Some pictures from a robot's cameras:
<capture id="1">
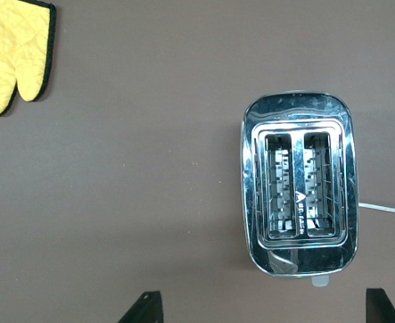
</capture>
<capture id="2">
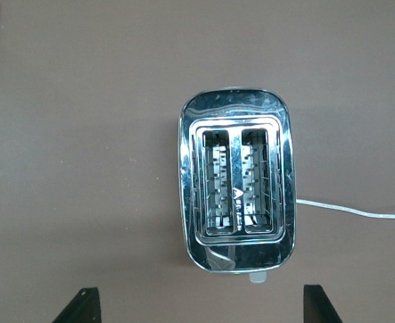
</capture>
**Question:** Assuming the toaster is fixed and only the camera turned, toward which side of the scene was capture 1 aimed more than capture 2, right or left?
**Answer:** left

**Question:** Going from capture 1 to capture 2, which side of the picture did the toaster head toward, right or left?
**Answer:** left

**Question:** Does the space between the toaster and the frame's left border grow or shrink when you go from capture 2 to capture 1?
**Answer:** grow

